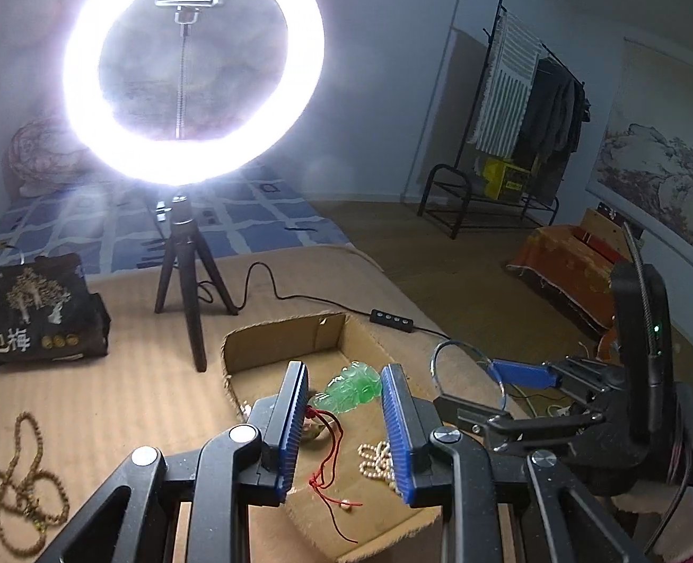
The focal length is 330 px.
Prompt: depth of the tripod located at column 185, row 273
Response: Somewhere near 0.335 meters.

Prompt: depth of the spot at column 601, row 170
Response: Somewhere near 2.276 meters.

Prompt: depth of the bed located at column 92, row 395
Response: Somewhere near 0.274 meters.

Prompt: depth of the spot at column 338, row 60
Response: Somewhere near 1.448 meters.

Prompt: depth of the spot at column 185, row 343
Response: Somewhere near 0.386 meters.

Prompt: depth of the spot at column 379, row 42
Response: Somewhere near 1.473 meters.

